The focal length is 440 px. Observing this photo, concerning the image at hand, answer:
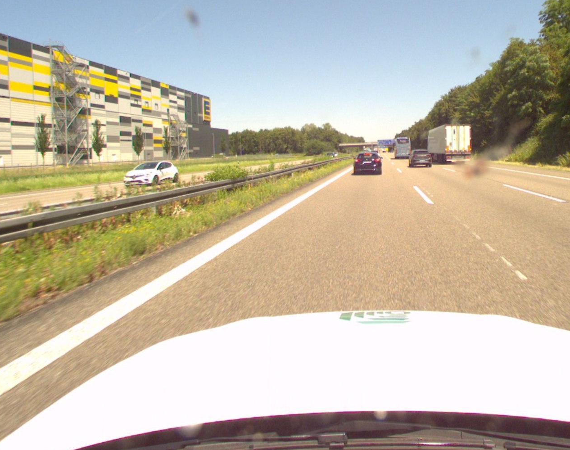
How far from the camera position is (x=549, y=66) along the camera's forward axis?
4175 centimetres

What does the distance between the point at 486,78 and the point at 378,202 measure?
58551mm

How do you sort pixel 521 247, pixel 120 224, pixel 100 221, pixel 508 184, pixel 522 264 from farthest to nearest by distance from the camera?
1. pixel 508 184
2. pixel 120 224
3. pixel 100 221
4. pixel 521 247
5. pixel 522 264

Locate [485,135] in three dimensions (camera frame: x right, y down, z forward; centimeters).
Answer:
(3149, -1355, 6345)

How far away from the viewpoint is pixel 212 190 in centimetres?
1376

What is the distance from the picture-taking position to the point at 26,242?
7.25 m

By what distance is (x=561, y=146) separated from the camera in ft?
114

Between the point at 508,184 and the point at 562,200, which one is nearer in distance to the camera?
the point at 562,200

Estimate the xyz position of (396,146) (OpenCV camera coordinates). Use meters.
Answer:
(18.04, -12.24, 67.77)

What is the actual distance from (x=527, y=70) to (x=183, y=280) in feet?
163

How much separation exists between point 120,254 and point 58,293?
1.44 metres

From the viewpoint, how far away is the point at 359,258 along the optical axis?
6.33 meters

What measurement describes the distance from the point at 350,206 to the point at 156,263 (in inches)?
253

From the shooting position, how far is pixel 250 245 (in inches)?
303

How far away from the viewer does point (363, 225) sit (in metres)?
9.03

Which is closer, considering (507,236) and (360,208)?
(507,236)

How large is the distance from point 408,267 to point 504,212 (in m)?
5.52

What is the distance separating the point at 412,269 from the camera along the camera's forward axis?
5.55m

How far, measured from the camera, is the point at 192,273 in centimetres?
620

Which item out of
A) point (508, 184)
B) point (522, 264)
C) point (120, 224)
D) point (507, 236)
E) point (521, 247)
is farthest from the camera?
point (508, 184)

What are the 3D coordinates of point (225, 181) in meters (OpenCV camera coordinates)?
(-1.82, -1.43, 14.69)

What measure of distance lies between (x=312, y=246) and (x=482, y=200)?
7.33 m

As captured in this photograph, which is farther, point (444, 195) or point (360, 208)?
point (444, 195)
